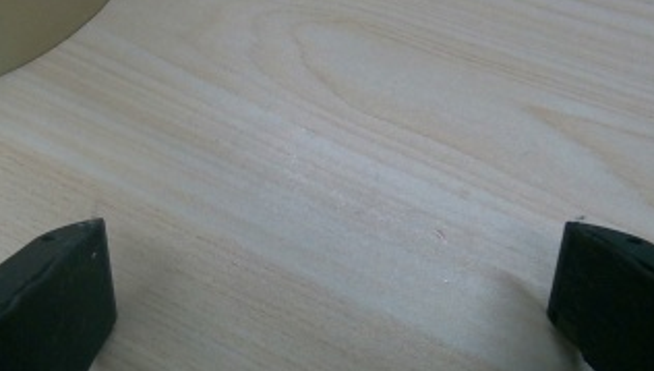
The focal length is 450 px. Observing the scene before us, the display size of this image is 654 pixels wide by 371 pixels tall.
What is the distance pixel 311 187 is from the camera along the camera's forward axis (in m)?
0.111

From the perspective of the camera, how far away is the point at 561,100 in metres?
0.130

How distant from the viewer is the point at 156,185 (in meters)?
0.108

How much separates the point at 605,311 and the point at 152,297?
0.280 ft

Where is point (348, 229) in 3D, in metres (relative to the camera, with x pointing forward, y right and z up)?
(0.106, 0.005, -0.010)

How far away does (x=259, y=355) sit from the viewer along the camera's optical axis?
0.298 ft

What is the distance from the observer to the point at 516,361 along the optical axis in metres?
0.094

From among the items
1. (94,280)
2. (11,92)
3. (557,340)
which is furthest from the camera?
(11,92)

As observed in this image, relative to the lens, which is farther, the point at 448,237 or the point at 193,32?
the point at 193,32

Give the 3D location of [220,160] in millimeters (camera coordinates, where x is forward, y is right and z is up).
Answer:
(113, -27, 6)

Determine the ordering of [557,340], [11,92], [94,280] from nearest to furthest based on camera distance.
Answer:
[94,280] → [557,340] → [11,92]

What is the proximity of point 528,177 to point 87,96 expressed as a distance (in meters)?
0.119

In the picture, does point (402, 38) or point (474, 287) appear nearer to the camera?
point (474, 287)

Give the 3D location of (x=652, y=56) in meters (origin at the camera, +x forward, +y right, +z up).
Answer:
(0.140, 0.094, 0.037)

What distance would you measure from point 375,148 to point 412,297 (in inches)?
1.55

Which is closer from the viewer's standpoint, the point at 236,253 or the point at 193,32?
the point at 236,253

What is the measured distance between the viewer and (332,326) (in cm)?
9.5

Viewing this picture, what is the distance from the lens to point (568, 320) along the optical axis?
87 millimetres

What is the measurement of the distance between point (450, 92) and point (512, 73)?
0.020 metres

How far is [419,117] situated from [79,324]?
0.309 feet

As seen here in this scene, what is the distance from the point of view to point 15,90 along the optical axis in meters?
0.120

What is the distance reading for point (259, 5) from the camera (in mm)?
142

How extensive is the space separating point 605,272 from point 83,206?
108 millimetres
